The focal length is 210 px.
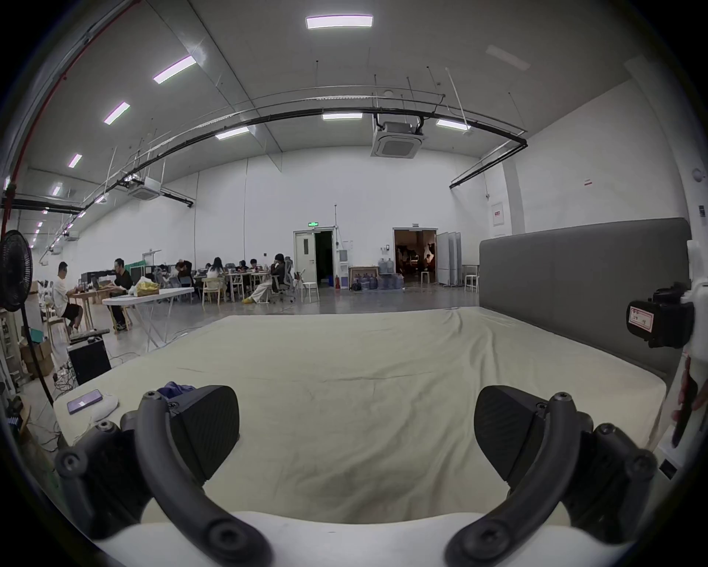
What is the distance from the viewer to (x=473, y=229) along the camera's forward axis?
724.8 cm

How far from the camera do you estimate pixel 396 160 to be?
272.22 inches

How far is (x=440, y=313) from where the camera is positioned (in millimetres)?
1341

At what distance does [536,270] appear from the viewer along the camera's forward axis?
0.835 meters

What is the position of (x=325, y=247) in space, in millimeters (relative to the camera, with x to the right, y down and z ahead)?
(-1029, -1332, 7444)

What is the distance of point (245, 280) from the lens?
17.528 feet

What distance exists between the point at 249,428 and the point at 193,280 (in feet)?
21.001

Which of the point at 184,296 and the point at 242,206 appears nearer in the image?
the point at 184,296

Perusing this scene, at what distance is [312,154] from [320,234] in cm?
314.5

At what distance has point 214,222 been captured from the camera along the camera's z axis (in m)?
6.868

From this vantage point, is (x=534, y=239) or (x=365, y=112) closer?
(x=534, y=239)

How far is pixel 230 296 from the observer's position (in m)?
5.294

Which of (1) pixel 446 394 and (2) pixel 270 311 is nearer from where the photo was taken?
(1) pixel 446 394

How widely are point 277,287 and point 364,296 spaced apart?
7.605ft

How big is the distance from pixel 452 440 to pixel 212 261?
889.1 cm

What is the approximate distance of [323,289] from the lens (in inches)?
277.26

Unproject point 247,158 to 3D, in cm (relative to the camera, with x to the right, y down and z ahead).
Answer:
(-423.6, -500.0, 668.1)

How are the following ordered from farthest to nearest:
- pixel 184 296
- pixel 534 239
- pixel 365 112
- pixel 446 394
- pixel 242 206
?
1. pixel 242 206
2. pixel 184 296
3. pixel 365 112
4. pixel 534 239
5. pixel 446 394

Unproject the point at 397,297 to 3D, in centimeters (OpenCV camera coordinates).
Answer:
(109.1, 34.5, 525.4)

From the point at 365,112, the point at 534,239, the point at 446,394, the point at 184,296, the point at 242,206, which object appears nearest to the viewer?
the point at 446,394

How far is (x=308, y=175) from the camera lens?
271.05 inches

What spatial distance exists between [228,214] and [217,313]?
16.524 ft

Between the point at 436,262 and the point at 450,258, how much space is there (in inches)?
34.43
